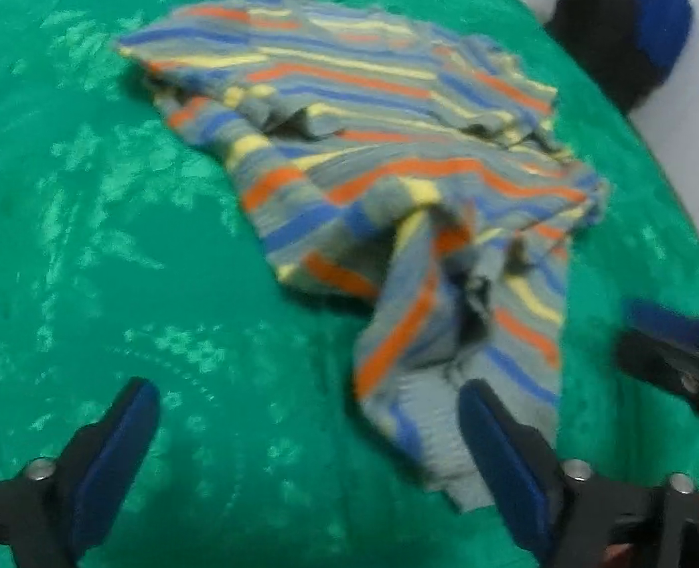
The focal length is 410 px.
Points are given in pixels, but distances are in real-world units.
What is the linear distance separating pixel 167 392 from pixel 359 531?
10.7 cm

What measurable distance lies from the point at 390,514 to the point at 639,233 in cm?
38.1

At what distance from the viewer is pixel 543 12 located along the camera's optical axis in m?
1.420

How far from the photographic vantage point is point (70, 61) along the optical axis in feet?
0.775

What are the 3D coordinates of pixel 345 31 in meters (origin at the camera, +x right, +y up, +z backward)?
(0.002, 0.256, -0.366)

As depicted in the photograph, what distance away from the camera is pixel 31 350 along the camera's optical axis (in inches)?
5.86

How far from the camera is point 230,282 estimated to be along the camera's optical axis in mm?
199

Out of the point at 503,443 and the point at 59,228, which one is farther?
the point at 59,228

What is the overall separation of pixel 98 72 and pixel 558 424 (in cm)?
39.7

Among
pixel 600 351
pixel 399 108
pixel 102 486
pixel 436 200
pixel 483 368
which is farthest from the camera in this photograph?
pixel 399 108

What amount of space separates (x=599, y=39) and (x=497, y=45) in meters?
1.594

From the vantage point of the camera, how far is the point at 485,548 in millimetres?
177

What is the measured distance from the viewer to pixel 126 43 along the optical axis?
0.223 meters

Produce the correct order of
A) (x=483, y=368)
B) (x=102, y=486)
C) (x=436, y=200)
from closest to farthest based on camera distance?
(x=102, y=486), (x=436, y=200), (x=483, y=368)

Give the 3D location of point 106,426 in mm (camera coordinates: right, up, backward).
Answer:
(-56, -34, -82)

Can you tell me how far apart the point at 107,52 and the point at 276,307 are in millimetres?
256

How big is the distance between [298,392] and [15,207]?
0.188 meters

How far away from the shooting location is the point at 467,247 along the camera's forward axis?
16.6 cm

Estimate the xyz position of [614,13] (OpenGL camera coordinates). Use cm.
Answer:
(123.6, 118.3, -127.7)

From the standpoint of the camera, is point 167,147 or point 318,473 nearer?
point 318,473

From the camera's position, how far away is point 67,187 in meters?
0.191

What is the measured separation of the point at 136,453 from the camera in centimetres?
9.0
